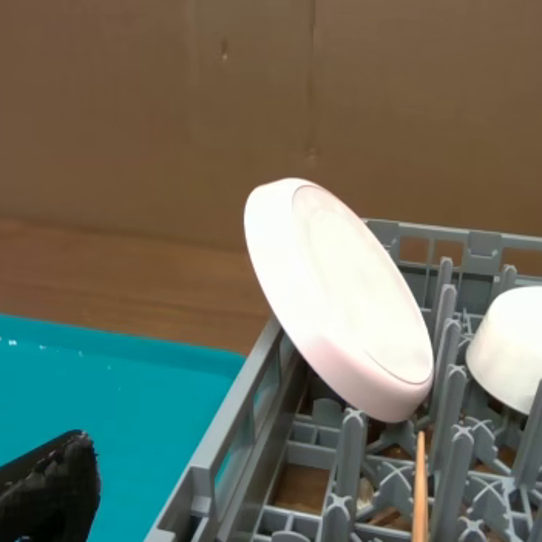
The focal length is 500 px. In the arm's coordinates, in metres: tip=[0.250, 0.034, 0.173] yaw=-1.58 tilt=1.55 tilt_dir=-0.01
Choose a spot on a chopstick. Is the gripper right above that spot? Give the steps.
Chopstick: at (420, 494)
Spot straight below the gripper: below the image
Offset right in the image ≈ 0.056 m
Offset up in the image ≈ 0.126 m
Image right, in the arm's axes = (cos(yaw), sin(yaw)) = (cos(-1.58), sin(-1.58)) = (-0.009, -1.000)
Image up, in the arm's axes = (-sin(yaw), cos(yaw)) = (1.000, -0.009)
Move = offset right · image right + offset up · image up = 0.056 · (-0.009, -1.000) + 0.126 · (1.000, -0.009) = (0.125, -0.057) m
Target = tip + move = (0.250, 0.034) + (0.125, -0.057) = (0.375, -0.023) m
Distance to move = √(0.125² + (-0.057)²) = 0.137 m
Lined up (within 0.02 m)? 0.137 ≥ 0.02, so no
